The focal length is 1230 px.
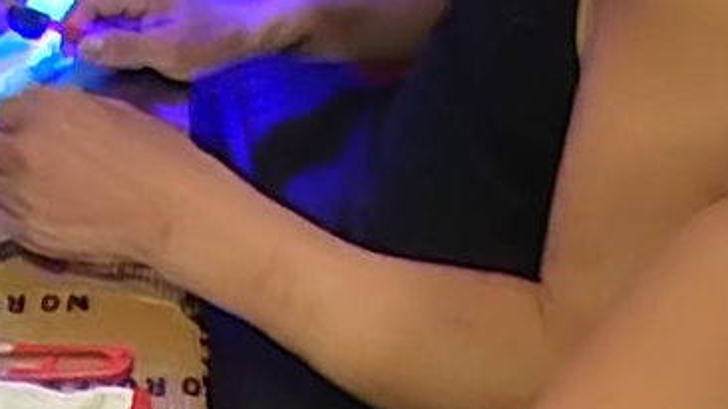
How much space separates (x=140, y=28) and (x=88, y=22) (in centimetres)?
3.5

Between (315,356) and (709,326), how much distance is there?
0.291 meters

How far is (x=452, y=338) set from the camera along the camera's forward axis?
56.7 centimetres

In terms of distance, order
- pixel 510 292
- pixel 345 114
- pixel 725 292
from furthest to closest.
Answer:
pixel 345 114, pixel 510 292, pixel 725 292

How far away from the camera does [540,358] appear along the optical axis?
0.550 meters

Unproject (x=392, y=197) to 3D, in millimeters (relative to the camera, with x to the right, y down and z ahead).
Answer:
(21, -5, 892)

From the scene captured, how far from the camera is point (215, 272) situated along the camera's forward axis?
614 millimetres

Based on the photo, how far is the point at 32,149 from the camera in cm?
61.9

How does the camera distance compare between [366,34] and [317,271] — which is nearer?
[317,271]

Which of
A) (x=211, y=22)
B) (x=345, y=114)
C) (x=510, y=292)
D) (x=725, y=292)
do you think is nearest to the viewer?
(x=725, y=292)

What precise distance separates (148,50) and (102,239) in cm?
24.0

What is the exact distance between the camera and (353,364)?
22.83 inches

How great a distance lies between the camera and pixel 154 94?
853mm

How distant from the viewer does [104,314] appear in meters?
0.646

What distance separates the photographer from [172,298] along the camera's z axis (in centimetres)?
65.8

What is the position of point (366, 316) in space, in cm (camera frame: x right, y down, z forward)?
(0.1, 5.2, 57.9)

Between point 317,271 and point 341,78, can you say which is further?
point 341,78

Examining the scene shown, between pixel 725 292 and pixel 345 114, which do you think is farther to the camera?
pixel 345 114

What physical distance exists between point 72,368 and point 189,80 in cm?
30.6

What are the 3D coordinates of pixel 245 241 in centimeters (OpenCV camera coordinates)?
(-5.9, 1.8, 61.3)

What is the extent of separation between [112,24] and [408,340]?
35.8 cm

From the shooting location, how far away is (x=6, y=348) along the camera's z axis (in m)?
0.617

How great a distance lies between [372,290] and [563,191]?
0.103 m
